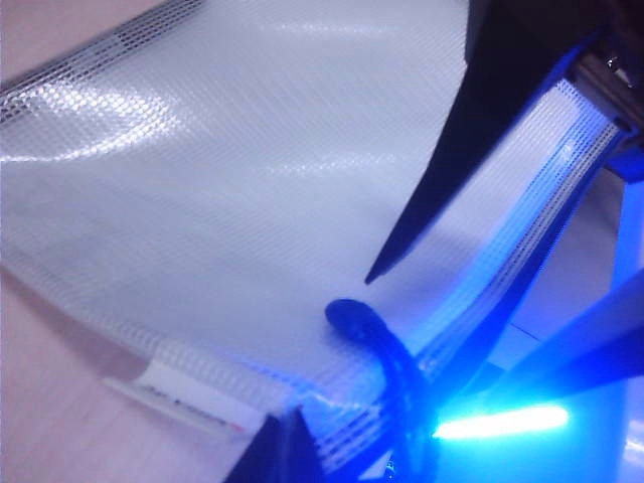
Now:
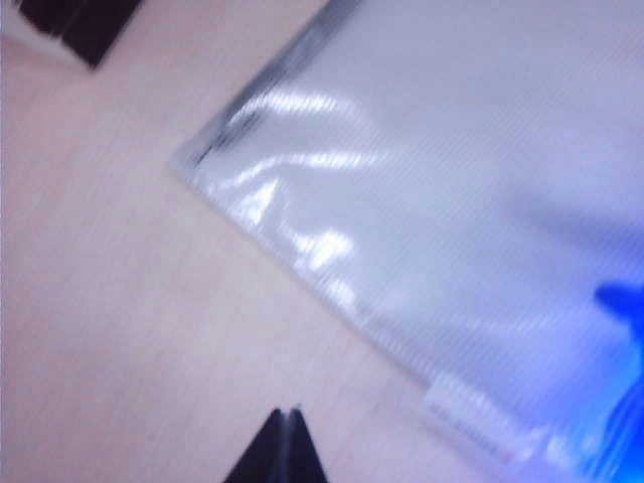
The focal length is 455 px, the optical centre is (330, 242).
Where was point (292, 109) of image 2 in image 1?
[70, 105]
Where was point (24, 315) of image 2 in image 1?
out of view
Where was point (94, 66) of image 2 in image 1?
out of view
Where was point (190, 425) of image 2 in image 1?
out of view
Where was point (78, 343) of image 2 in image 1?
out of view
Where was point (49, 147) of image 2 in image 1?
out of view
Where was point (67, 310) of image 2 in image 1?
out of view
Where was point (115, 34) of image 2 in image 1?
out of view
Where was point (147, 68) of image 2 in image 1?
out of view
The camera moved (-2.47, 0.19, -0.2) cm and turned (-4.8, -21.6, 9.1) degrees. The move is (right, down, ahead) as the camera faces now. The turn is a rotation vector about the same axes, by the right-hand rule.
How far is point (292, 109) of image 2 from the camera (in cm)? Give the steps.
In image 1: (70, 105)
Lens distortion: small
With the camera's turn undone = (70, 105) rotated by (4.8, 21.6, -9.1) degrees = (243, 109)
Disparity in x = 243 - 292 = -49 px
Pixels from centre = 243 - 330 = -87 px
Depth = (focal length * move right - pixels from centre * move ahead) / disparity = (455 * (-2.47) - (-87) * (-0.2)) / (-49) = (-1123.85 - 17.4) / (-49) = -1141.25 / (-49) = 23.3 cm
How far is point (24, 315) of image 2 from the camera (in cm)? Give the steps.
In image 1: out of view, so can't triangulate
Depth ≈ 23.2 cm
